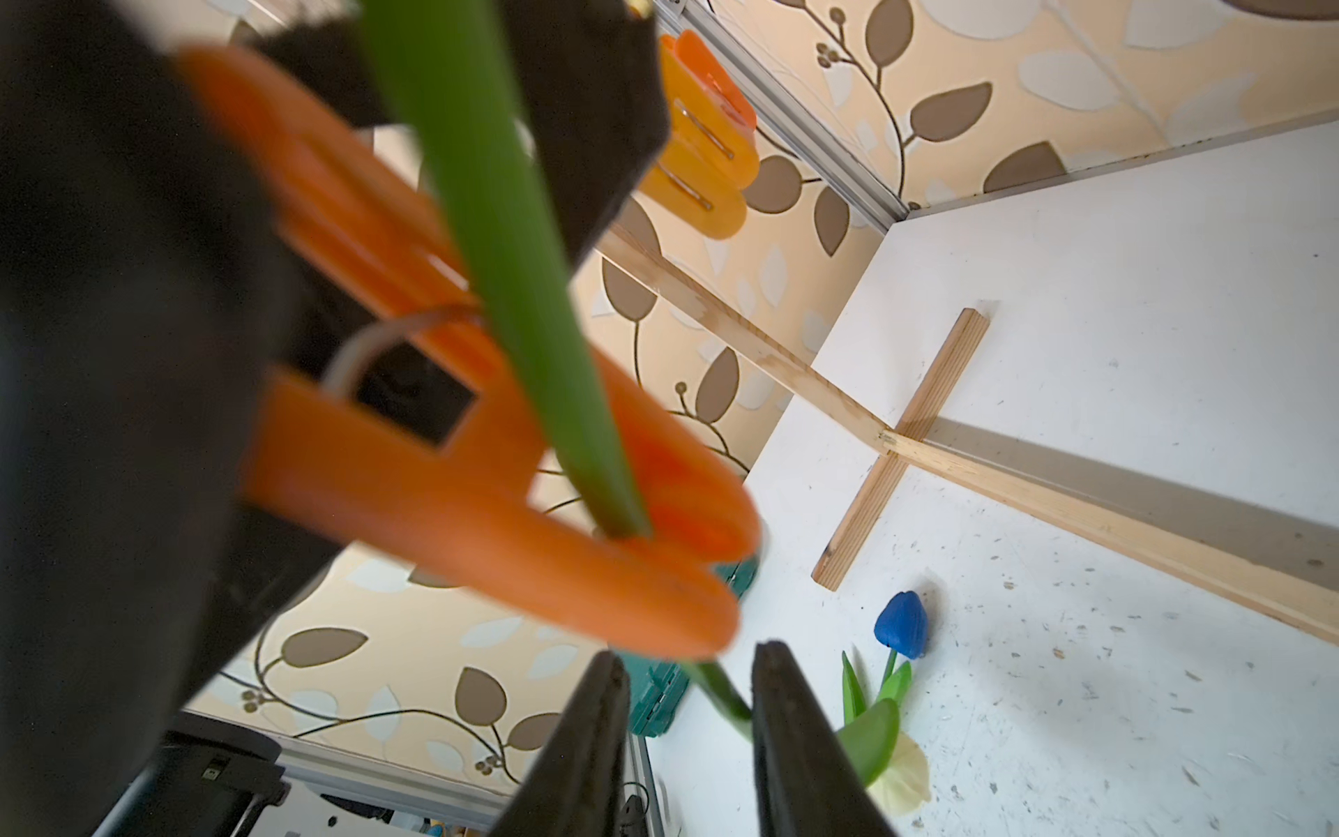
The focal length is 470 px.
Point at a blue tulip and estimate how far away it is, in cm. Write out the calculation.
Pixel: (904, 623)
Endpoints: (893, 649), (919, 598)
Span in the image = sqrt((919 - 893)^2 + (649 - 598)^2) = 57 px
Actual span ≈ 3.8 cm
Depth = focal length * actual span / span in the image = 470 * 3.8 / 57 = 31.3 cm
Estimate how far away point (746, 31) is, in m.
0.541
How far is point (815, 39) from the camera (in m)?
0.487
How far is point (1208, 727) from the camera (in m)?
0.212
